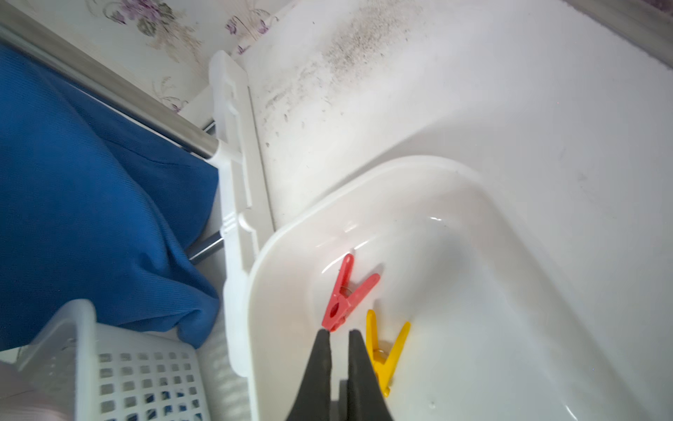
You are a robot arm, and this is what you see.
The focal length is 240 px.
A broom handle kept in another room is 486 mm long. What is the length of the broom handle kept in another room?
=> The broom handle is 486 mm long.
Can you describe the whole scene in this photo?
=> A white tub holds a red clothespin and a yellow clothespin, with dark gripper tips reaching in from the bottom edge. To the left are a blue cloth and a white basket with holes in its side. A pale surface with dark specks lies behind the tub, and a purple floral pattern shows at the top left.
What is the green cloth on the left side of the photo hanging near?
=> The cloth on the left is blue, not green, and it hangs near a white plastic rail.
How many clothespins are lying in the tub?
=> There are two clothespins in the tub.
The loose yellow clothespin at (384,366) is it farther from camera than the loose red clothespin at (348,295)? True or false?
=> False.
